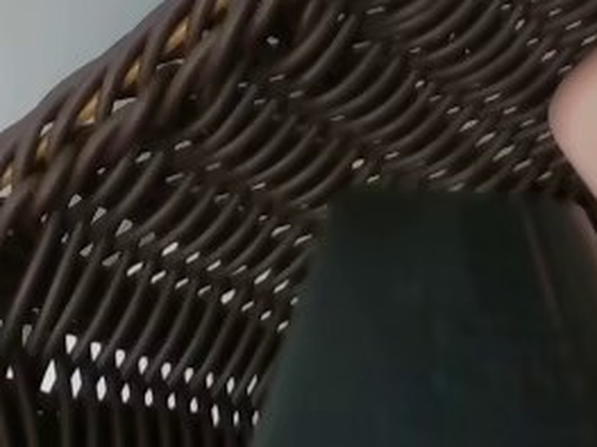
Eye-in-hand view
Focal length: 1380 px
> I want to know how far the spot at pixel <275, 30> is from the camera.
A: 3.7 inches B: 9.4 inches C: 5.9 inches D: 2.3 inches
B
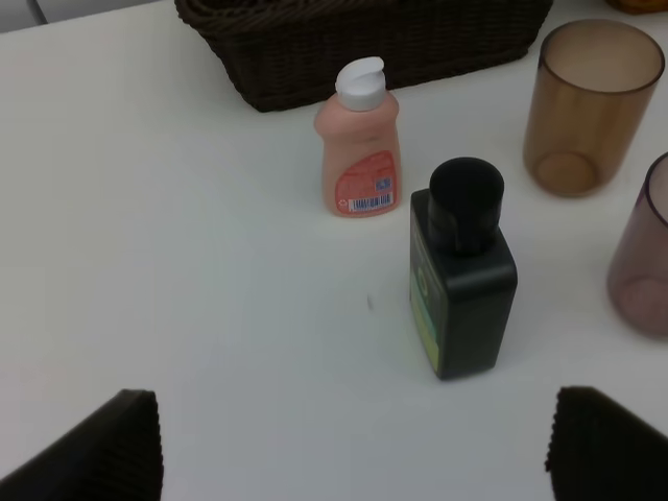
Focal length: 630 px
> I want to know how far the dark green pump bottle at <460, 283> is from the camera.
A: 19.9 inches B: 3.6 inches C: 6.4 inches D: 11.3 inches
D
